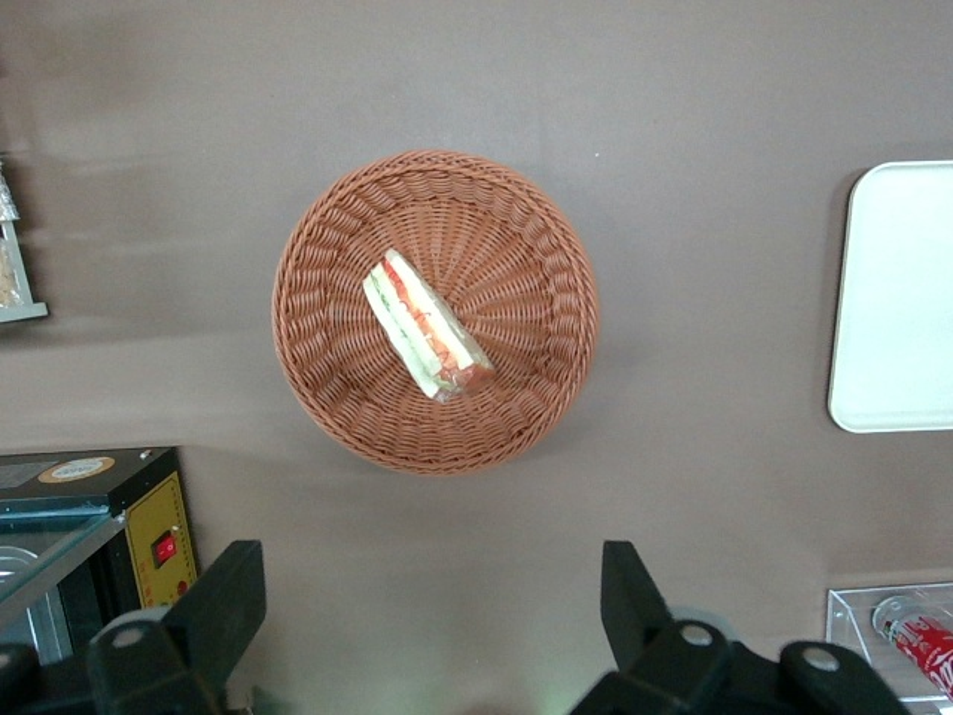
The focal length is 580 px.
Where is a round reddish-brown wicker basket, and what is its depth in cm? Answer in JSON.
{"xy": [320, 404], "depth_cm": 54.2}
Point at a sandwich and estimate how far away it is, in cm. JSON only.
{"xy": [425, 326], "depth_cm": 47.8}
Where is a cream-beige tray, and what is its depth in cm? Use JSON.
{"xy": [901, 298], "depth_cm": 56.9}
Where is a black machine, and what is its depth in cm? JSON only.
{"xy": [90, 508], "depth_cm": 48.1}
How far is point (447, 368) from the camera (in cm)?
45.8
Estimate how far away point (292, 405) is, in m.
0.594
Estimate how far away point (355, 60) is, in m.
0.524
